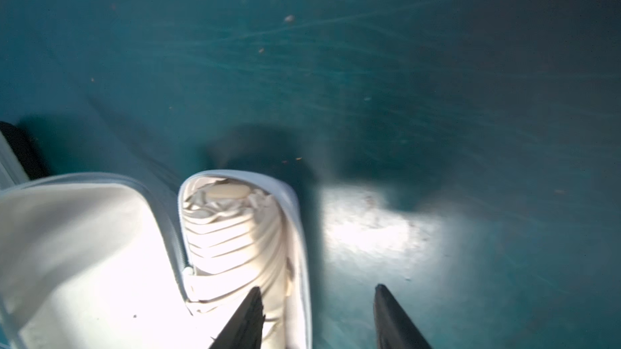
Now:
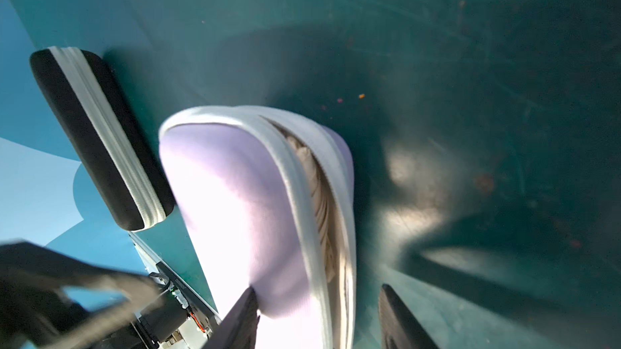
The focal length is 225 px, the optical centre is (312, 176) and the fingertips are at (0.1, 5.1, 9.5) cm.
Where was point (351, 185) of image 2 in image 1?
[297, 214]
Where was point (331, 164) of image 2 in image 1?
[286, 201]
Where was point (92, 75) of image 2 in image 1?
[6, 146]
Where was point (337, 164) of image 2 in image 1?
[289, 201]
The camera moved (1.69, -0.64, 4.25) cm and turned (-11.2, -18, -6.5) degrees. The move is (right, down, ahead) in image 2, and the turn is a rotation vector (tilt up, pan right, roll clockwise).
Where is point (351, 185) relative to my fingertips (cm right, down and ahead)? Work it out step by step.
Match in image 1: (297, 214)
Lens distortion: small
Corrected for the turn = (297, 214) rotated by (11.2, 18, 6.5) degrees = (367, 172)
Parallax in x = 367 - 351 = 16 px
Pixels from centre = 367 - 312 = 55 px
Depth = (focal length * move right - pixels from centre * move ahead) / parallax = (225 * 1.69 - 55 * 4.25) / 16 = (380.25 - 233.75) / 16 = 146.5 / 16 = 9.2 cm
Right of the camera = (x - centre x) * depth / focal length = (351 - 312) * 9.2 / 225 = 1.6 cm
Down from the camera = (y - centre y) * depth / focal length = (185 - 176) * 9.2 / 225 = 0.4 cm
From the fingertips = (right, down, depth) - fingertips = (1.6, 0.4, 9.2) - (0.1, 5.1, 9.5) = (1.5, -4.7, -0.3) cm
Is that point where the fingertips would close? no
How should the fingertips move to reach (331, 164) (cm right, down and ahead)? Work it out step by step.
Match in image 1: (286, 201)
Lens distortion: small
Corrected for the turn = (286, 201) rotated by (11.2, 18, 6.5) degrees = (357, 158)
Parallax in x = 357 - 331 = 26 px
Pixels from centre = 357 - 312 = 45 px
Depth = (focal length * move right - pixels from centre * move ahead) / parallax = (225 * 1.69 - 45 * 4.25) / 26 = (380.25 - 191.25) / 26 = 189 / 26 = 7.3 cm
Right of the camera = (x - centre x) * depth / focal length = (331 - 312) * 7.3 / 225 = 0.6 cm
Down from the camera = (y - centre y) * depth / focal length = (164 - 176) * 7.3 / 225 = -0.4 cm
From the fingertips = (right, down, depth) - fingertips = (0.6, -0.4, 7.3) - (0.1, 5.1, 9.5) = (0.5, -5.5, -2.2) cm
Is that point where the fingertips would close? no
